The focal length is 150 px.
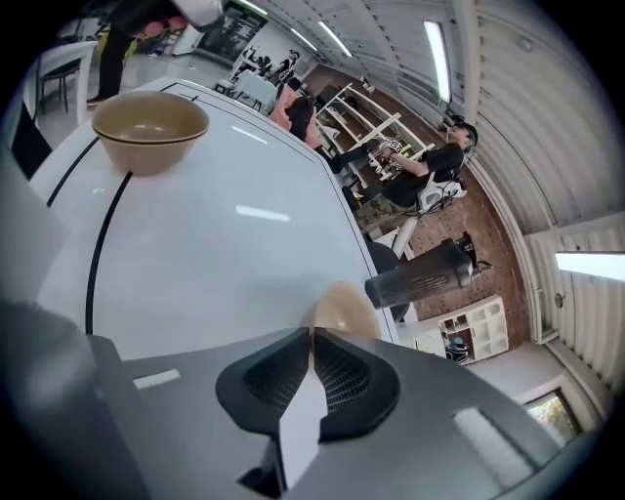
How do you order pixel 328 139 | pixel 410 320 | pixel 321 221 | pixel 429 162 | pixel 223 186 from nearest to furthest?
pixel 223 186, pixel 321 221, pixel 429 162, pixel 410 320, pixel 328 139

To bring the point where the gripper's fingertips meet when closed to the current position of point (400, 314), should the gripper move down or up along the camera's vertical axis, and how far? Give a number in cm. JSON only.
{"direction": "down", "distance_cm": 22.6}

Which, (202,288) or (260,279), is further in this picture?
(260,279)

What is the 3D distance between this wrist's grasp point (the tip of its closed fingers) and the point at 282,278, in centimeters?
6.9

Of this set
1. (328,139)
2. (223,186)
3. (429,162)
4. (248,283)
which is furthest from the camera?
(328,139)

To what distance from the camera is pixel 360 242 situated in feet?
1.28

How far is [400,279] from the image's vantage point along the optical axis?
24.0 centimetres

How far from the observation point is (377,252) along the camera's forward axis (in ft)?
2.39

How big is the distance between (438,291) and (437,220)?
2.96 meters

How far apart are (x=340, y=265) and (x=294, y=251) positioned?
0.338ft

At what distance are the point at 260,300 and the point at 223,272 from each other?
43 millimetres

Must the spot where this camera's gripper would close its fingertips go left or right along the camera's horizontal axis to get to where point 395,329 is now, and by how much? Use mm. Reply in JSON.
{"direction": "right", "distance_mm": 209}

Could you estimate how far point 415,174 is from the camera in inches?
31.23

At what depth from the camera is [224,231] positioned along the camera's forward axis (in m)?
0.14

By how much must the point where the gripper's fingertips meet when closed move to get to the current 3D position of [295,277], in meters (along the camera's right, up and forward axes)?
(-0.015, 0.023, 0.072)

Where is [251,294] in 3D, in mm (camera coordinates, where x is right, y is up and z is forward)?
(-59, -39, 131)

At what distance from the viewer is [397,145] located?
33.37 inches

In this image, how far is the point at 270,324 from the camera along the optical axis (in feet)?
0.43

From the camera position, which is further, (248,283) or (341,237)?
(341,237)

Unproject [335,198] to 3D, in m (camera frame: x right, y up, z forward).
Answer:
(0.064, 0.158, 0.405)

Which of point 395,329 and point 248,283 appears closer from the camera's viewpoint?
point 248,283

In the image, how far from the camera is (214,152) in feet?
0.54

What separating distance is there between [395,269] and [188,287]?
0.31 m

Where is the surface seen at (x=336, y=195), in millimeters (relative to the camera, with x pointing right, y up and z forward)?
(70, 175, 421)

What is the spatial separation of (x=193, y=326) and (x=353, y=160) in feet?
9.10

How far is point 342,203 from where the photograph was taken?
0.43 m

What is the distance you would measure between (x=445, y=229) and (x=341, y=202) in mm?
2863
